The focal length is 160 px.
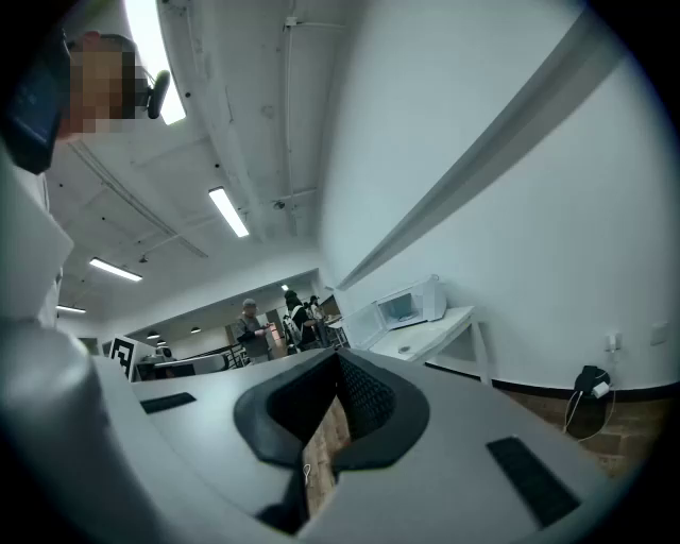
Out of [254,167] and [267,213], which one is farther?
[267,213]

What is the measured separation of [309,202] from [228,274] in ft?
8.92

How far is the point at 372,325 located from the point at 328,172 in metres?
2.00

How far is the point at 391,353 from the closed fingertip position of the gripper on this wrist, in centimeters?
80.2

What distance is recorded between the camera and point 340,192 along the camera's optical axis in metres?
1.89

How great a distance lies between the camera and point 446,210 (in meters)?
0.88

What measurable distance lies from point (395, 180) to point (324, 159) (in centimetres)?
146.6

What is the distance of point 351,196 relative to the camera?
167.9 centimetres

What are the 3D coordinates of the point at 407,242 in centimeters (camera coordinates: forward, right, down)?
(135.7, 60.6, -25.5)

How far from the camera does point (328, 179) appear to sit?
2071 millimetres

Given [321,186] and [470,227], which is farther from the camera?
[321,186]

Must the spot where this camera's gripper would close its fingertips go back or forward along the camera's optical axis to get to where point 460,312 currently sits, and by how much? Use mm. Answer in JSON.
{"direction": "forward", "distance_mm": 694}

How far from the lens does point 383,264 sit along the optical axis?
1.89 meters

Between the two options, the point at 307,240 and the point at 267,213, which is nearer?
the point at 267,213

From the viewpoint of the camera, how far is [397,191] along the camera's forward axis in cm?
103.1

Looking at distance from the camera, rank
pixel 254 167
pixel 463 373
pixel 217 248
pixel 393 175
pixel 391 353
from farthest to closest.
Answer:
pixel 217 248 → pixel 254 167 → pixel 463 373 → pixel 393 175 → pixel 391 353

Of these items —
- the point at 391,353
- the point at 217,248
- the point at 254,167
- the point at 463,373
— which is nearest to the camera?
the point at 391,353

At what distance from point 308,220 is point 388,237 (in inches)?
105.33

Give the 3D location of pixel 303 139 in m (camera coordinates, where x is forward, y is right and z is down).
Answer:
(1.713, -0.474, -1.713)

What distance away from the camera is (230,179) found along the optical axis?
6.255 ft

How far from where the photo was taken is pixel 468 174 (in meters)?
0.66

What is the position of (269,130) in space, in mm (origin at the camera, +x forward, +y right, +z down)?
(1527, -885, -1776)

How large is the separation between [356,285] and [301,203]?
6.358ft

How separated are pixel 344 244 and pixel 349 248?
0.14 meters

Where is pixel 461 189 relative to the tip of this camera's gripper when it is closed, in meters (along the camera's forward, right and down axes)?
(0.624, 0.708, -0.523)

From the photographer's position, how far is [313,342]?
91.16 inches

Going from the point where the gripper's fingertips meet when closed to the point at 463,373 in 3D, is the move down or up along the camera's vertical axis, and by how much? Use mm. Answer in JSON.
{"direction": "down", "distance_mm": 944}
